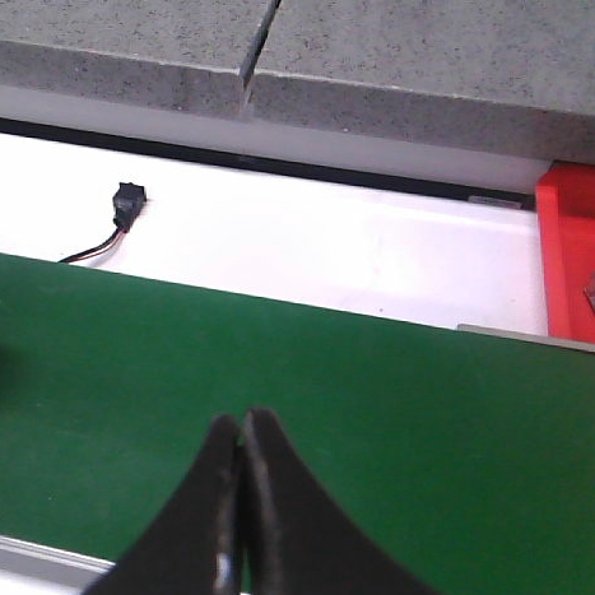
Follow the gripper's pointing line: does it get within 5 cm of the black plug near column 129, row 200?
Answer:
nope
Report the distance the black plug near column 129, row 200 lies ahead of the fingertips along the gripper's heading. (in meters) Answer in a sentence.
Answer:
The gripper's remaining advance to be level with the black plug near column 129, row 200 is 0.364 m.
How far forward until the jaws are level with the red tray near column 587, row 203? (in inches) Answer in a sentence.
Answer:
The along-axis distance from the fingertips to the red tray near column 587, row 203 works out to 13.7 in.
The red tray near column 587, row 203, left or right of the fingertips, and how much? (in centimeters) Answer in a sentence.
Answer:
I need to move sideways to line up with the red tray near column 587, row 203, and the move is 24.5 cm to the right.
